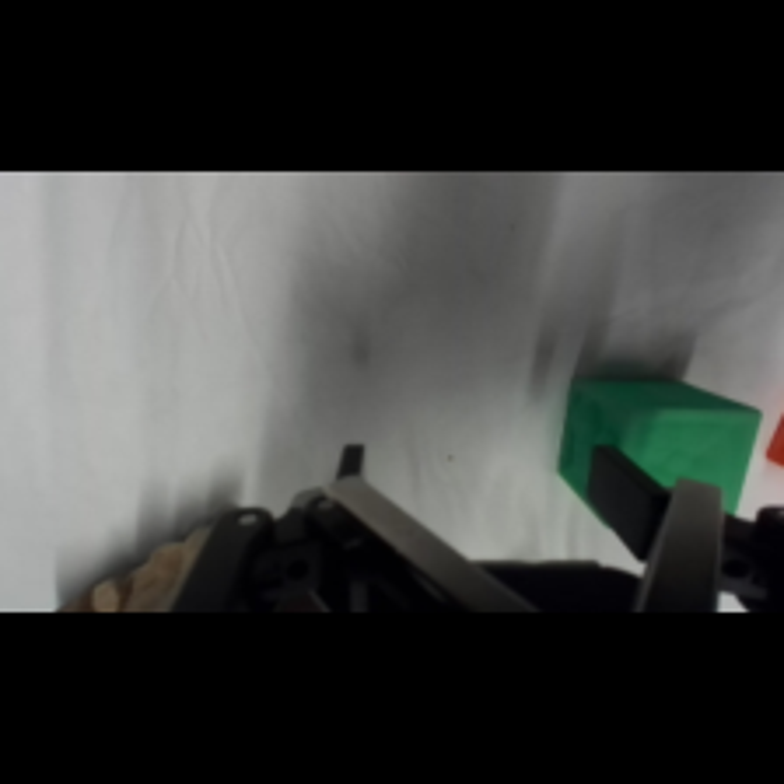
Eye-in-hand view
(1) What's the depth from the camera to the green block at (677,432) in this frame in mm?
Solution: approximately 172 mm
